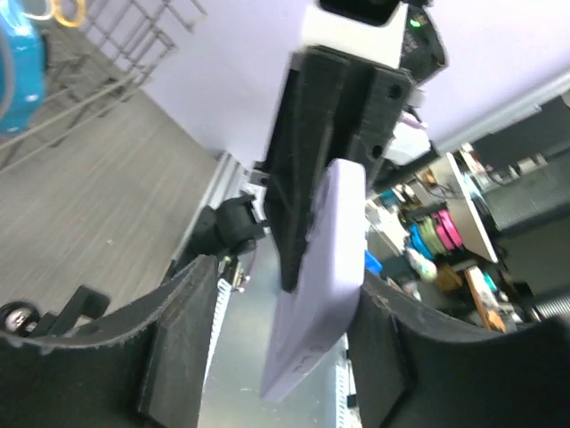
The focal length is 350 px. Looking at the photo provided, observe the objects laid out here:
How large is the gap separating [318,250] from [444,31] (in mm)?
652

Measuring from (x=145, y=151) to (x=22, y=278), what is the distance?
31.8 centimetres

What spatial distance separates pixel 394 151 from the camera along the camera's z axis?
47.6 cm

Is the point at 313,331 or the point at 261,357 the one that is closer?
the point at 313,331

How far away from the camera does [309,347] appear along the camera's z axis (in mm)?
132

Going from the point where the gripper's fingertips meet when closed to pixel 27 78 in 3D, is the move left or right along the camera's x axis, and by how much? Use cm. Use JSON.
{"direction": "left", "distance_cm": 23.2}

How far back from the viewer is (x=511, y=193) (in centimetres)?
440.5

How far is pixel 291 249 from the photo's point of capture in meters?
0.17

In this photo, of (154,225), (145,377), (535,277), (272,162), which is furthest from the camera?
(535,277)

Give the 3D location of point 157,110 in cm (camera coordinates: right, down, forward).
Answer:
(-26.9, -22.1, 72.8)

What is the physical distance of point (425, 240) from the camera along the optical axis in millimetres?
4172

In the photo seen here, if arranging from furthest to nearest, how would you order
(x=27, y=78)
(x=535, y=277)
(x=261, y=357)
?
(x=535, y=277), (x=261, y=357), (x=27, y=78)

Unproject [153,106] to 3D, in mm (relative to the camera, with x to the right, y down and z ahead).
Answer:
(-276, -228, 727)

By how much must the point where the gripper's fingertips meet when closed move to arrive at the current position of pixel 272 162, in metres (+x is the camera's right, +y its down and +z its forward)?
(-0.005, -0.052, 0.072)

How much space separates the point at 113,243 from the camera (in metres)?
0.51

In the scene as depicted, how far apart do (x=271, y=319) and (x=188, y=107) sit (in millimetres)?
486

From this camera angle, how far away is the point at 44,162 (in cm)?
48.3

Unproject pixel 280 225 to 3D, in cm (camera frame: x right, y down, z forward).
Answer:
(-0.3, 0.5, 20.9)

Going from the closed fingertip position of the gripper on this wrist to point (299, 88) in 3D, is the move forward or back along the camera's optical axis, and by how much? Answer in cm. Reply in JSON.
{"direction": "forward", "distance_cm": 3.0}

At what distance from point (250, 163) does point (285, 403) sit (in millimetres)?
543

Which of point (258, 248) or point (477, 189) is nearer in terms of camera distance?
point (258, 248)

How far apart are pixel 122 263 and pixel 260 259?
12.60 inches

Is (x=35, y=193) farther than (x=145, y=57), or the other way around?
(x=145, y=57)

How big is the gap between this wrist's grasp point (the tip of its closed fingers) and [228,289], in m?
0.52

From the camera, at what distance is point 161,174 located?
0.65m

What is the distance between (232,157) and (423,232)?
146.43 inches

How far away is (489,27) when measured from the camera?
611mm
